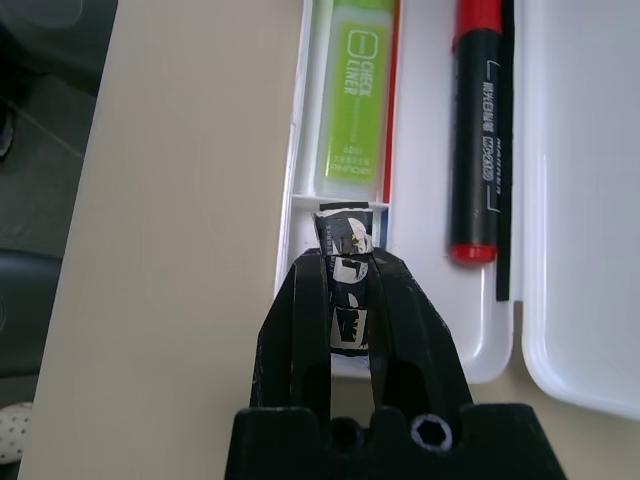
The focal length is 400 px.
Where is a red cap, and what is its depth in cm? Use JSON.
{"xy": [474, 20], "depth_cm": 15.7}
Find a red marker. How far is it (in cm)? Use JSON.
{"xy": [476, 167], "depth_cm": 14.7}
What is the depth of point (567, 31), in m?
0.148
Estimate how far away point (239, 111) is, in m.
0.159
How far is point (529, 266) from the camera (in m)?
0.144
